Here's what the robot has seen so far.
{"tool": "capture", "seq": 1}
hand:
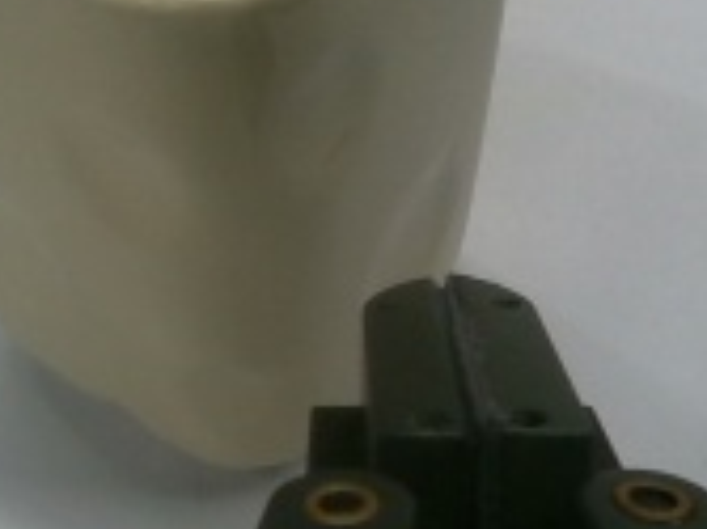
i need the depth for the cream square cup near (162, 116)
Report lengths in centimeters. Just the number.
10.5
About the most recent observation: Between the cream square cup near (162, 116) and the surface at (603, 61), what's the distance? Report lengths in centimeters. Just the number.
18.8
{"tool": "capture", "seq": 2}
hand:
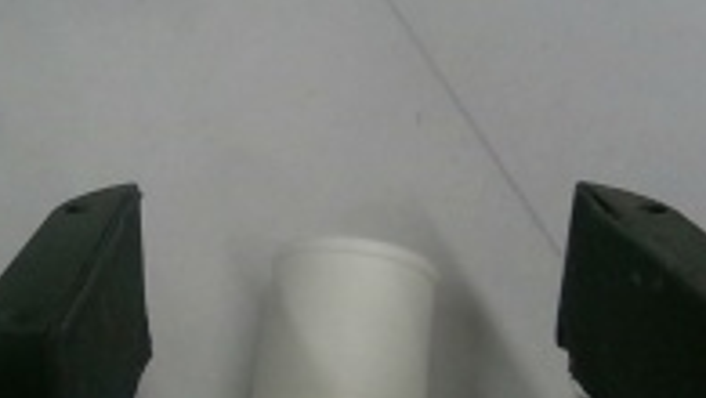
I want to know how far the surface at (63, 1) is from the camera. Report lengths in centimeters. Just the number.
15.4
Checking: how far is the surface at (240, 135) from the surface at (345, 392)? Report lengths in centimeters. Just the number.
5.4
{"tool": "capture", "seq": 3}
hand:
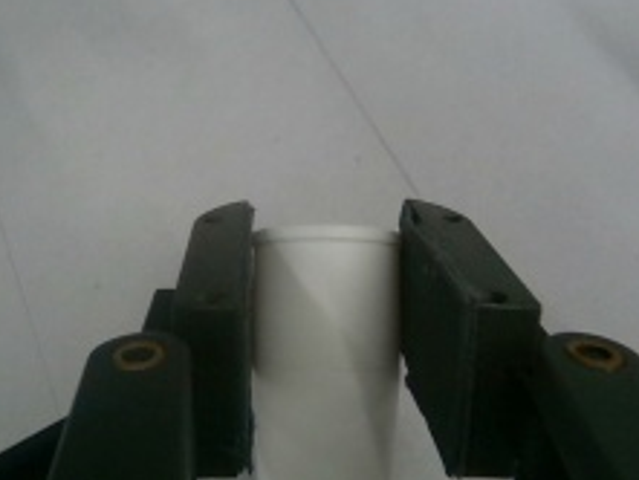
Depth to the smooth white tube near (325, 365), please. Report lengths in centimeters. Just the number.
9.1
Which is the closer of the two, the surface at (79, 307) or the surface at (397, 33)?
surface at (79, 307)
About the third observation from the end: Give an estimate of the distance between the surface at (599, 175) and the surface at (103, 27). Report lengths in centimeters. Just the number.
16.1
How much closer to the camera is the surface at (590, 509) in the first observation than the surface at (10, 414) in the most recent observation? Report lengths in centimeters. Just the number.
5.4
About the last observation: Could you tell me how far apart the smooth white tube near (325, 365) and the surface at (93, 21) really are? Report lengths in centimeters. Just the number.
12.6
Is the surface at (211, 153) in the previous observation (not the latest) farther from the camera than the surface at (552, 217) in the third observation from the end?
No
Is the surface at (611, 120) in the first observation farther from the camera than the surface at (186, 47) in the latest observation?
Yes
